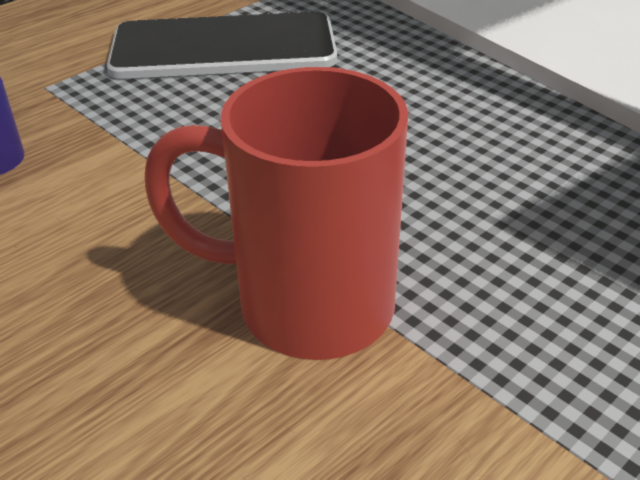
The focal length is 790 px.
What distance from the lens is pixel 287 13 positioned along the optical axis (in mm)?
540

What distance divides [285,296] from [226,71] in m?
0.236

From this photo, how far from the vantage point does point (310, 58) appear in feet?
1.612

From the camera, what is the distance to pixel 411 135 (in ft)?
1.438

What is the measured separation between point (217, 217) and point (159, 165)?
86mm

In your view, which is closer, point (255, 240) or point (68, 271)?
point (255, 240)

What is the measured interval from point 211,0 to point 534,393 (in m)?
0.396

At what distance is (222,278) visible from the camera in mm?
353

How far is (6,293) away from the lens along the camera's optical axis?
1.140 feet

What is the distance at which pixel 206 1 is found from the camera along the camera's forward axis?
576mm

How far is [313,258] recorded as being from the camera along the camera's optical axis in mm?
280

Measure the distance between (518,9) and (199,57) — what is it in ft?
0.713

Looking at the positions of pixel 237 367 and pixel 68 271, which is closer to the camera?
pixel 237 367

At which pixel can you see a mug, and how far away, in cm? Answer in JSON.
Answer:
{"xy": [302, 211], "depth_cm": 26.7}

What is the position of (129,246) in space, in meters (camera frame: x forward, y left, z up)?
(0.370, 0.089, -0.003)

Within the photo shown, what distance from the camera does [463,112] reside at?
45.6 cm

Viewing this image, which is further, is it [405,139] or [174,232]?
[174,232]

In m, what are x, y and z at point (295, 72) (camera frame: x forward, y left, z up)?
(0.302, 0.009, 0.064)
